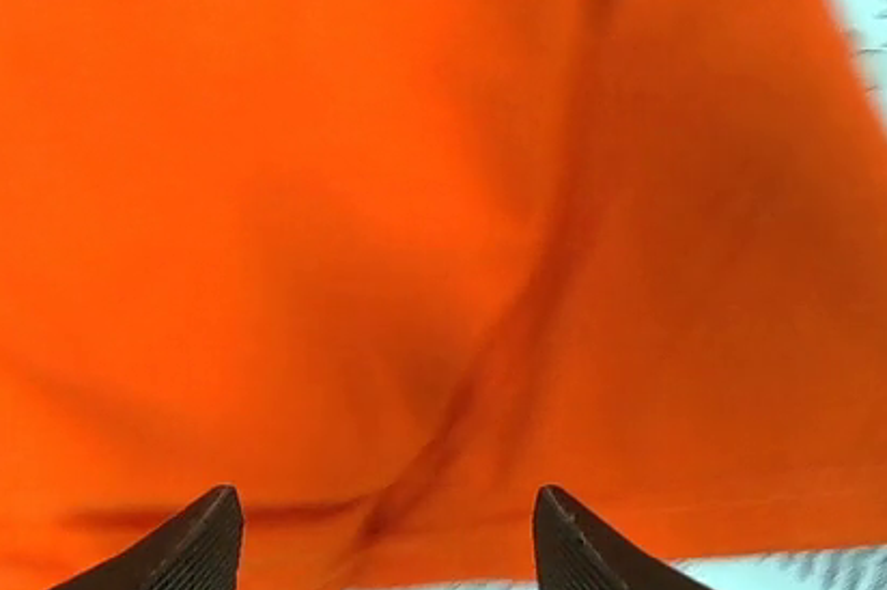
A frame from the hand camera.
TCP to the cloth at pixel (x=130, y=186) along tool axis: 10.5 cm
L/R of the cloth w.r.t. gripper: left
